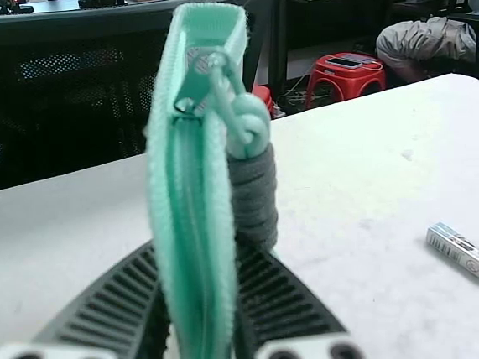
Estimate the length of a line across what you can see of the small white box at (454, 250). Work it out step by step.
True span ≈ 2.3 cm
Edge pixels: (449, 259), (464, 237)
Span in pixels = √((464 − 449)² + (259 − 237)²) = 27 px
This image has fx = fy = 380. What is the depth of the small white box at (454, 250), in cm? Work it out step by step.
Depth = focal length × true span ÷ span in pixels = 380 × 2.3 ÷ 27 = 32.4 cm
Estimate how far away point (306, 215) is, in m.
0.407
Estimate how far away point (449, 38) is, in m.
1.595
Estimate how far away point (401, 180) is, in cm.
44.8
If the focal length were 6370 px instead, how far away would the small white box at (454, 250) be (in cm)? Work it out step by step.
Depth = focal length × true span ÷ span in pixels = 6370 × 2.3 ÷ 27 = 542.6 cm
